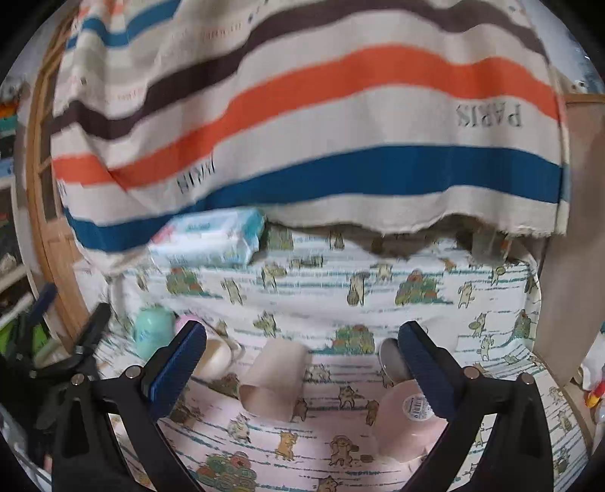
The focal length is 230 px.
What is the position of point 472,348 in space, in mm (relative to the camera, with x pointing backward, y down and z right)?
(-333, 179, 325)

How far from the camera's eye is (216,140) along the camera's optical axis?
1.148 ft

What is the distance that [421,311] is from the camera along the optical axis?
13.60 inches

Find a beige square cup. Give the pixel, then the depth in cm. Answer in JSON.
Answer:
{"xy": [274, 378], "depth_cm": 24.6}

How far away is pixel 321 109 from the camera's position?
0.27 meters

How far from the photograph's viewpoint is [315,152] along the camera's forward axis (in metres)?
0.31

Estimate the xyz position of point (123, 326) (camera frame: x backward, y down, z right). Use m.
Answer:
(-0.404, 0.165, -0.421)

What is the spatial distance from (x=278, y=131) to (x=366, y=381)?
397 mm

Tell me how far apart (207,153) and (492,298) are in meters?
0.59

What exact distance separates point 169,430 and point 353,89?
1.726 feet

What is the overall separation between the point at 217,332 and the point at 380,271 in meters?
0.31

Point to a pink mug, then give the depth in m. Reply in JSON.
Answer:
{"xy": [407, 420], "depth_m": 0.158}

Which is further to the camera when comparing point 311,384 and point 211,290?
point 211,290

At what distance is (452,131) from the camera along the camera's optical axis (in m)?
0.25

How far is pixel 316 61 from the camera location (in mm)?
240

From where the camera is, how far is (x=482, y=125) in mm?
228

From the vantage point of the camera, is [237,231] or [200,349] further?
[237,231]

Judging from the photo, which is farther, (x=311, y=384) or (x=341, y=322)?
(x=341, y=322)

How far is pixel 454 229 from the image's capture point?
42.0cm
